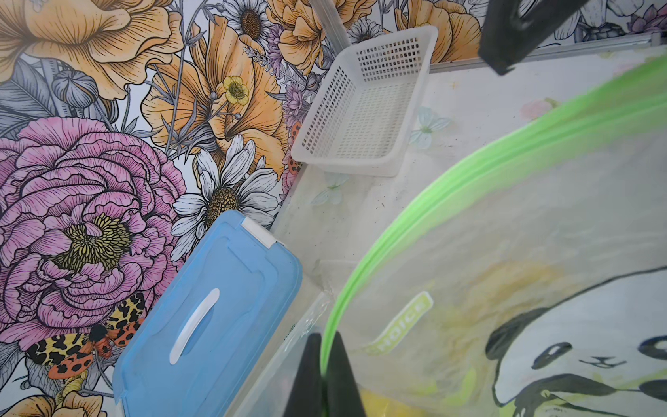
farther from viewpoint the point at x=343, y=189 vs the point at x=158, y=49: The point at x=343, y=189
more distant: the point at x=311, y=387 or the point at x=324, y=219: The point at x=324, y=219
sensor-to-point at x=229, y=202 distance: 615 millimeters
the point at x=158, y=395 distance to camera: 380 millimeters
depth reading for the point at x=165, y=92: 477 millimeters
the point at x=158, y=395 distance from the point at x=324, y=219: 401 millimeters
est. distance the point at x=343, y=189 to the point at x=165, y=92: 400 millimeters
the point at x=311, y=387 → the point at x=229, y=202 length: 597 millimeters
